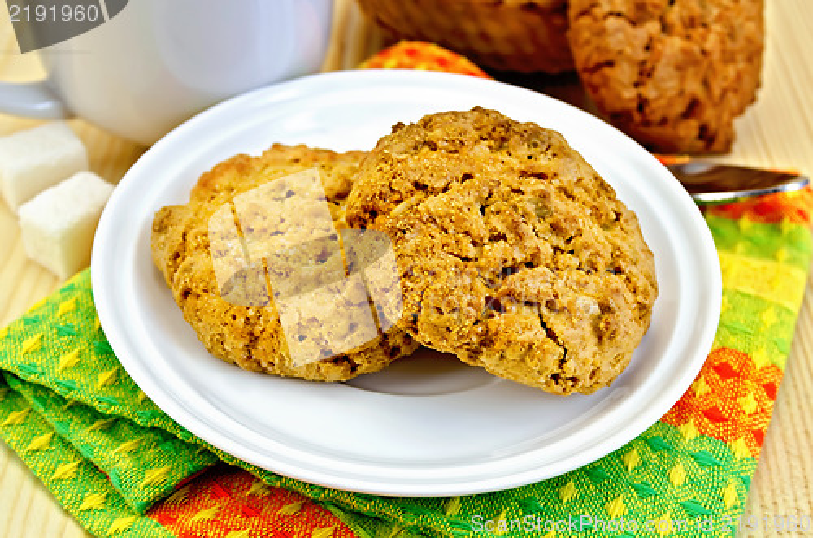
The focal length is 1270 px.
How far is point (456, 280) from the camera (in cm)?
27.1
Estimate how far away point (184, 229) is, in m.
0.31
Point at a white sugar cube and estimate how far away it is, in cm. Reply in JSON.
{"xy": [64, 223], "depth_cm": 33.6}
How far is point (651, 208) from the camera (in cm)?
32.3
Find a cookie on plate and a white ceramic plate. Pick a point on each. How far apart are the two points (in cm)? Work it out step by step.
Cookie on plate: pixel (509, 247), depth ≈ 27.9 cm
White ceramic plate: pixel (420, 392), depth ≈ 29.7 cm
Gap across the image ≈ 3.9 cm
Depth gap = 29.7 - 27.9 = 1.8 cm
Total distance = √(gap across the image² + depth gap²) = √(3.9² + 1.8²) = 4.3 cm
